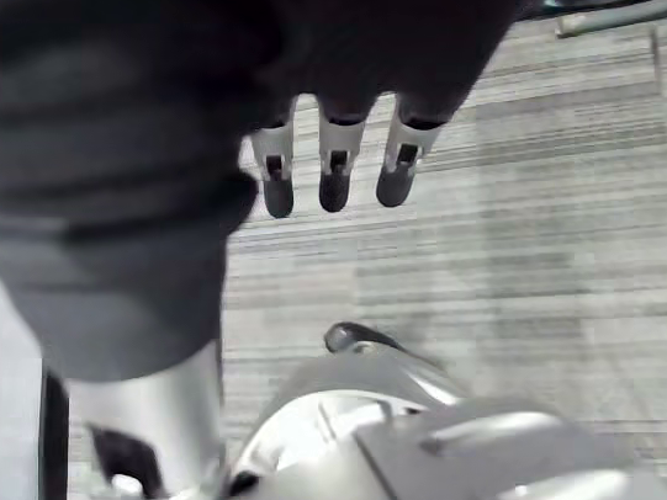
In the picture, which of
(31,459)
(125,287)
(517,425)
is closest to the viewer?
(125,287)

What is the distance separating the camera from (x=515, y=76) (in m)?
0.65

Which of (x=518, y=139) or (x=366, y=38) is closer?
(x=366, y=38)

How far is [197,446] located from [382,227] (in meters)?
0.58

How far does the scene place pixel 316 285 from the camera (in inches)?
25.22

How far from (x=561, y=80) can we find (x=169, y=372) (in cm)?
75.3

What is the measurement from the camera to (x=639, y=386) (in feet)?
1.74

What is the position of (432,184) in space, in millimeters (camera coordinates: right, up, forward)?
(164, 110, 638)

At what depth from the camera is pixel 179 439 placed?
0.07m

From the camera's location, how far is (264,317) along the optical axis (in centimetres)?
64.6

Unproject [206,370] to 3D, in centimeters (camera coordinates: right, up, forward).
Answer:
(-2.5, -2.4, 7.2)

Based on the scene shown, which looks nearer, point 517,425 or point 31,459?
point 517,425

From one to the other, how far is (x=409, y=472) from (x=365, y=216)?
57.3 cm

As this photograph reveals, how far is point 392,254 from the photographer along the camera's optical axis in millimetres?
627

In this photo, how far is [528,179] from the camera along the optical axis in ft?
2.01

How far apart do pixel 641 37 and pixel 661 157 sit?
205 millimetres

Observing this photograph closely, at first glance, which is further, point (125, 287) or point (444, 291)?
point (444, 291)

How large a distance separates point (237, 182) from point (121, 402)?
0.137 ft

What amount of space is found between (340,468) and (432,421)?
37 millimetres

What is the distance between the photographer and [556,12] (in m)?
0.63

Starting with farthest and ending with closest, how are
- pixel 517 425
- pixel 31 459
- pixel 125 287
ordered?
pixel 31 459, pixel 517 425, pixel 125 287

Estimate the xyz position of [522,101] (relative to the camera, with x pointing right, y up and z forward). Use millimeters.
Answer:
(308, 244, 637)

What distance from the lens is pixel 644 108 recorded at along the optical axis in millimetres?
601
